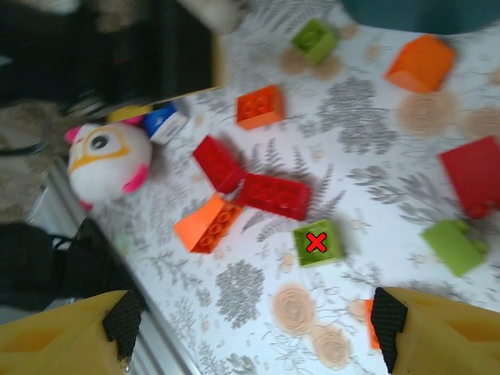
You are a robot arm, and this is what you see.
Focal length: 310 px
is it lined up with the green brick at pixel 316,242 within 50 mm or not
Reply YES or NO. NO
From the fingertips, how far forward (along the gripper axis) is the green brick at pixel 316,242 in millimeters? around 133 mm
